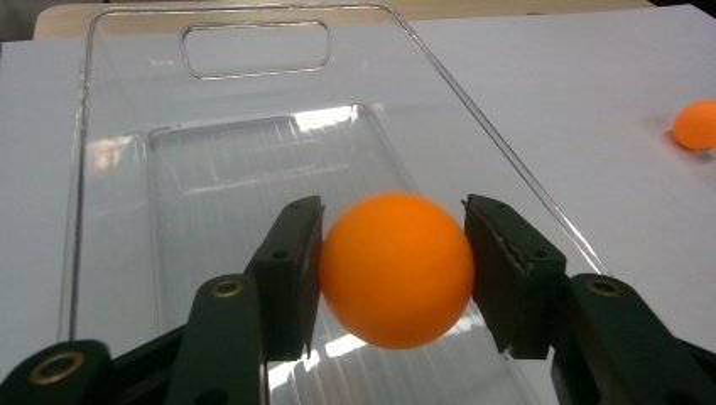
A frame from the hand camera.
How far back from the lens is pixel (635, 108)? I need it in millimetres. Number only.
341
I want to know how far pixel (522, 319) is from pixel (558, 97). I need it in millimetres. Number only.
325
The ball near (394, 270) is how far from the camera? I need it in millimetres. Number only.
79
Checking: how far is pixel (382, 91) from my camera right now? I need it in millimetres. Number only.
299
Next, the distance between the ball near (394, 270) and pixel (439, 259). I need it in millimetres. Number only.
11
